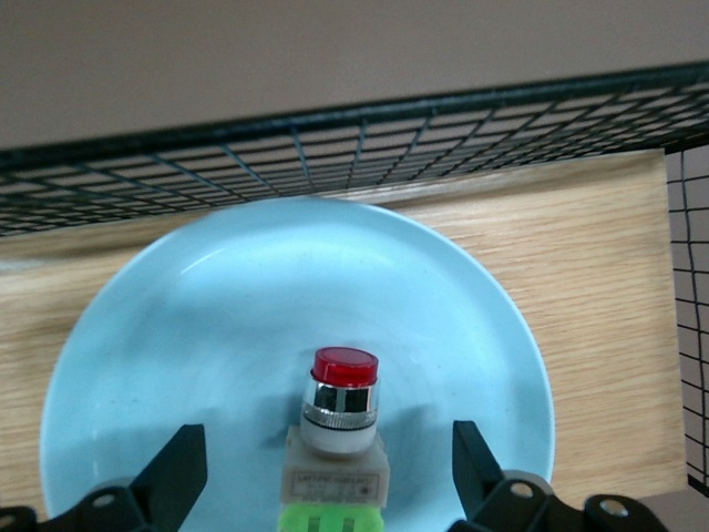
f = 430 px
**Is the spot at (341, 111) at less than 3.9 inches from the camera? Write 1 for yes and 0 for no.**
1

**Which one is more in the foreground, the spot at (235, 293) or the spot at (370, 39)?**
It looks like the spot at (235, 293) is nearer.

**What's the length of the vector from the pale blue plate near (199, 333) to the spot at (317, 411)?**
That's roughly 2.2 inches.

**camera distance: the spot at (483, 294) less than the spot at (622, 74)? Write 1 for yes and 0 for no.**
0

